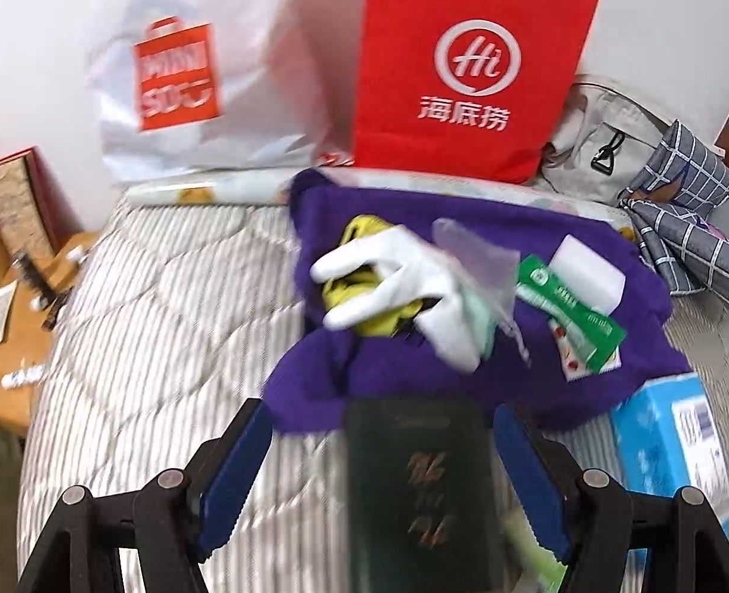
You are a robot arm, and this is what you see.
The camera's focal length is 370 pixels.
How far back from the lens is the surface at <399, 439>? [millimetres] 175
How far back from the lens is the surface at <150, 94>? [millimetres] 255
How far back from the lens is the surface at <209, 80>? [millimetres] 251
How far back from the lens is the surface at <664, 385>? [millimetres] 209
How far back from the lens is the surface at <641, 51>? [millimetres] 336
